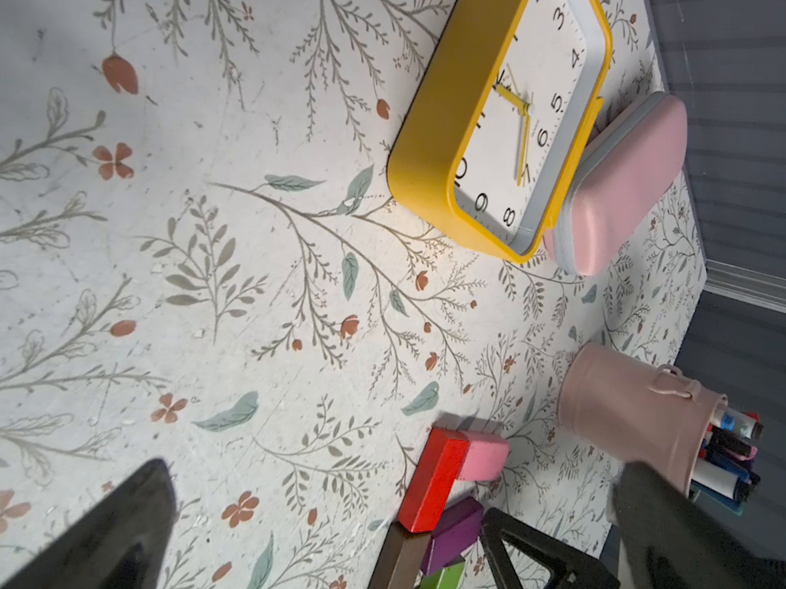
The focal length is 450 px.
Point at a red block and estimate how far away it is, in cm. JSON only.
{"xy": [446, 451], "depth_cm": 29.2}
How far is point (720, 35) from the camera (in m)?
0.421
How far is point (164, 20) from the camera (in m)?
0.149
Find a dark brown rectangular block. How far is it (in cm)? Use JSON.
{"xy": [397, 570], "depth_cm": 28.3}
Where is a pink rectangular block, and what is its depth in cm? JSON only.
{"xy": [490, 448], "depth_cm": 32.7}
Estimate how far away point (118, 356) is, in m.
0.161
